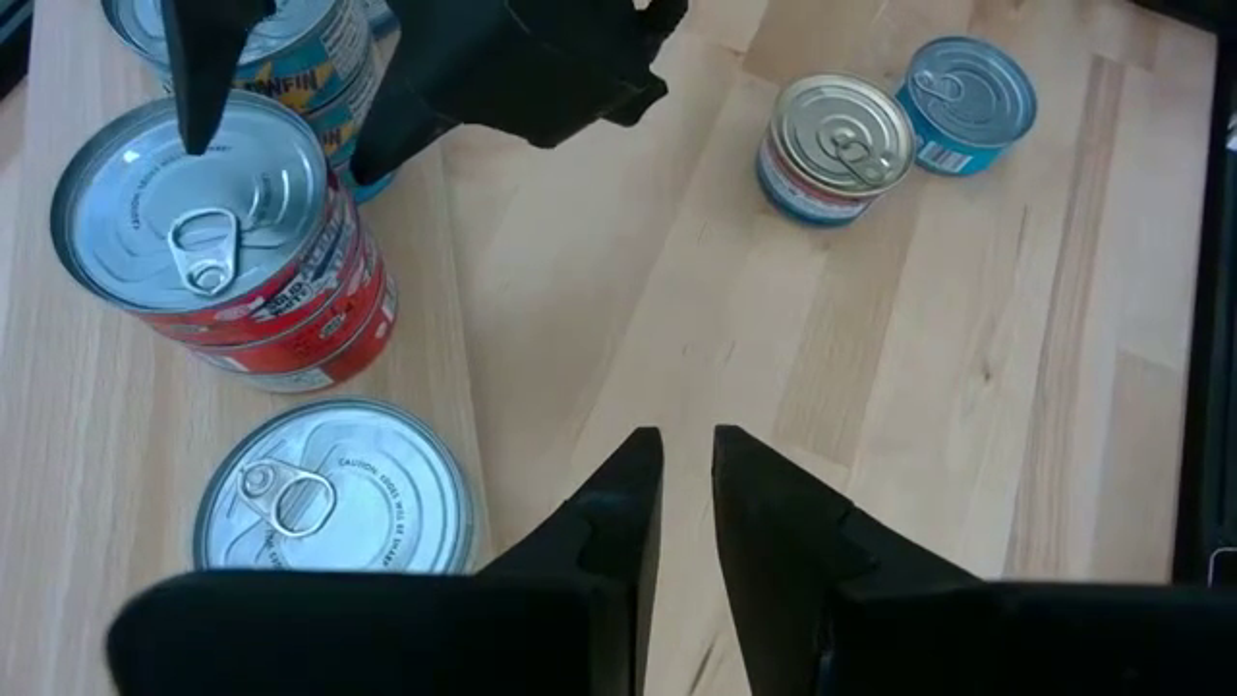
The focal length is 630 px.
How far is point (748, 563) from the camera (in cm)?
8.4
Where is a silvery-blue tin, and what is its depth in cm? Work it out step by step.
Pixel: (969, 89)
Opposite edges: (949, 38), (988, 167)
Size in pixels = √((988 − 949)² + (167 − 38)²) = 135 px
Physical size ≈ 8.9 cm
Distance = focal length × physical size ÷ size in pixels = 630 × 8.9 ÷ 135 = 41.5 cm
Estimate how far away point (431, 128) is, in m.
0.217
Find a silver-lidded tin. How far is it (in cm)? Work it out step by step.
Pixel: (337, 492)
Opposite edges: (211, 481), (468, 488)
Size in pixels = √((468 − 211)² + (488 − 481)²) = 257 px
Physical size ≈ 8.4 cm
Distance = focal length × physical size ÷ size in pixels = 630 × 8.4 ÷ 257 = 20.6 cm
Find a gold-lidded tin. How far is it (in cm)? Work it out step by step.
Pixel: (835, 157)
Opposite edges: (811, 223), (863, 79)
Size in pixels = √((863 − 811)² + (223 − 79)²) = 153 px
Physical size ≈ 8.9 cm
Distance = focal length × physical size ÷ size in pixels = 630 × 8.9 ÷ 153 = 36.6 cm
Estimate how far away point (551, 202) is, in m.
0.373
